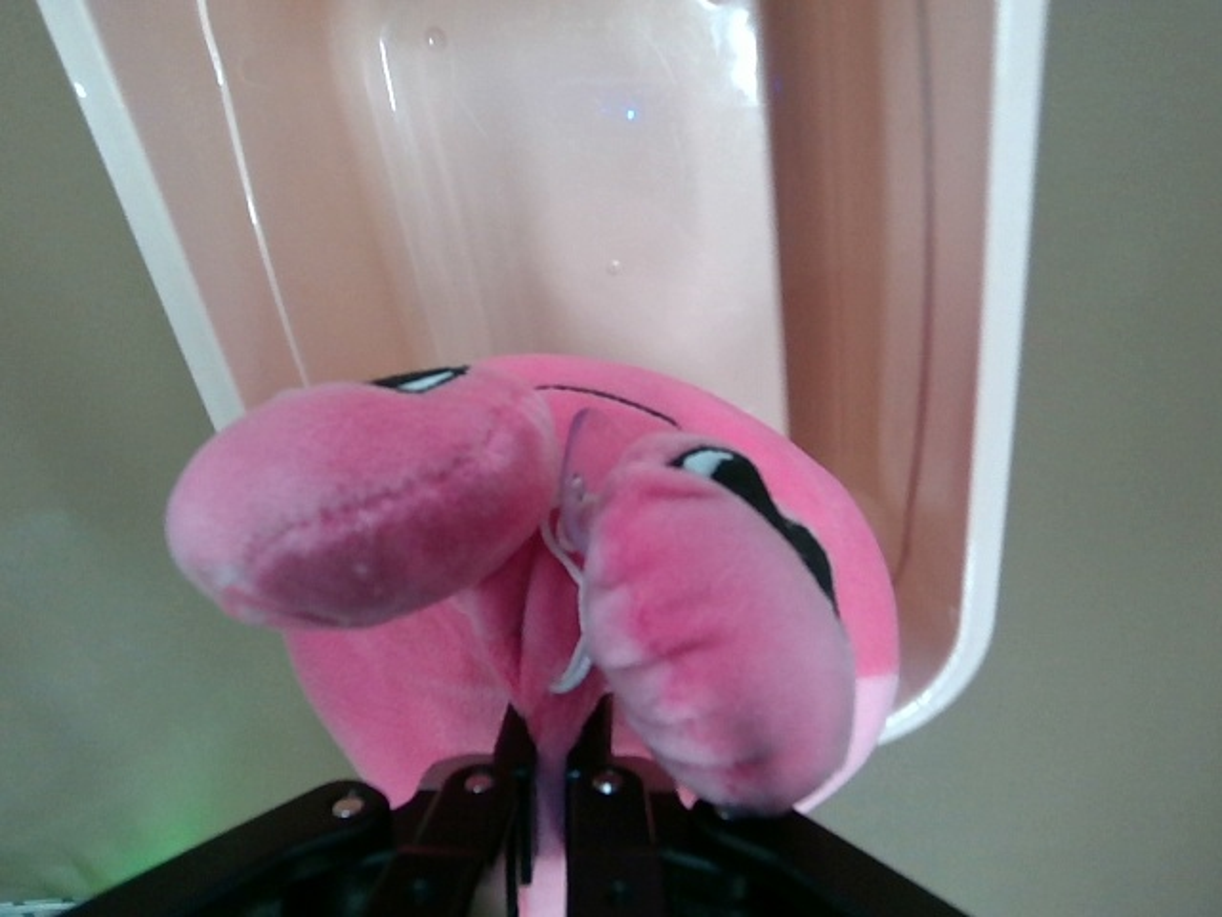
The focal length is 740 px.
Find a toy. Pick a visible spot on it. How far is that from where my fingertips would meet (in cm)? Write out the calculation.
Where the fingertips would meet: at (567, 730), depth ≈ 16.4 cm
Toy: at (531, 533), depth ≈ 13.0 cm
Forward = object depth − fingertip depth = 13.0 − 16.4 = -3.4 cm
Right of the fingertips ≈ -0.4 cm
Down from the fingertips ≈ -4.7 cm
Straight-line distance = √(forward² + right² + down²) = √((-3.4)² + (-0.4)² + (-4.7)²) = 5.8 cm
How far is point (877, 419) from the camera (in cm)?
31.4
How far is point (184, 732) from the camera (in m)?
0.476
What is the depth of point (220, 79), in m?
0.221
